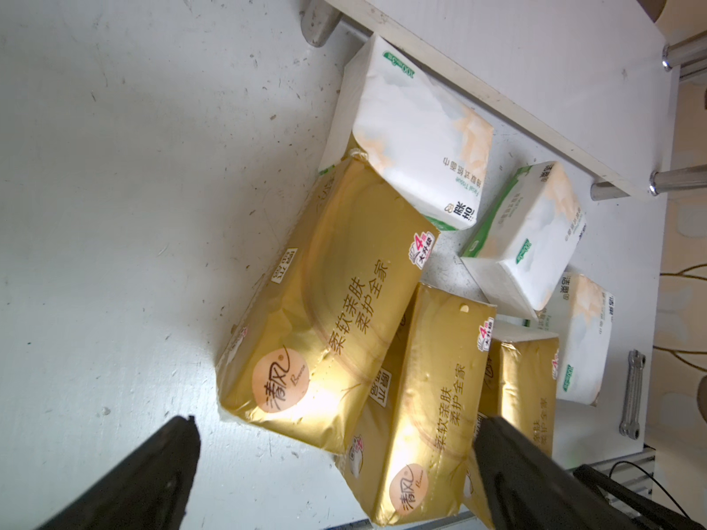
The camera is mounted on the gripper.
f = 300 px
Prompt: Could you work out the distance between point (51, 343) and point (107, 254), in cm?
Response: Close to 5.5 centimeters.

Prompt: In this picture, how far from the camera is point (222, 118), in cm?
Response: Estimated at 20.3 centimeters.

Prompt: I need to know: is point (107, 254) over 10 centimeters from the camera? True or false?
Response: True

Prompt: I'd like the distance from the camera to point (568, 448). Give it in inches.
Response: It's 17.5 inches away.

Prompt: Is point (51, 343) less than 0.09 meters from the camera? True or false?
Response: False

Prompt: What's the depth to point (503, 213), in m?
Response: The depth is 0.323 meters.

